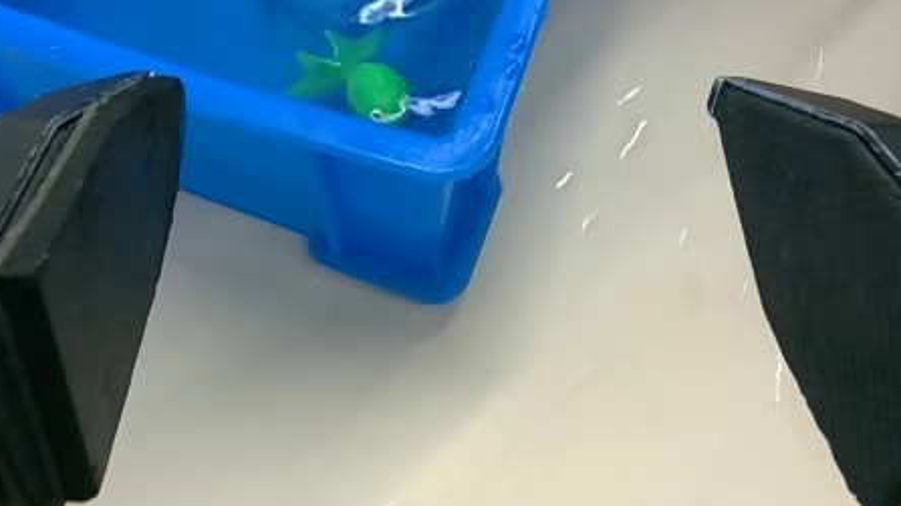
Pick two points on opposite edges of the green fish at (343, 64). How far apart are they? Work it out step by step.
Actual span ~ 3.5 cm
Edge pixels: (304, 52), (408, 86)
Span in pixels = sqrt((408 - 304)**2 + (86 - 52)**2) = 109 px
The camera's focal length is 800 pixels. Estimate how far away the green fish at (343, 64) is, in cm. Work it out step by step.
Distance = focal length * actual span / span in pixels = 800 * 3.5 / 109 = 25.7 cm
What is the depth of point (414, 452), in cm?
21.2
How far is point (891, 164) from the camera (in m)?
0.07
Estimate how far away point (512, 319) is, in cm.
22.9
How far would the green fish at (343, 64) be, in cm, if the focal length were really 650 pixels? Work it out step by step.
Distance = focal length * actual span / span in pixels = 650 * 3.5 / 109 = 20.9 cm
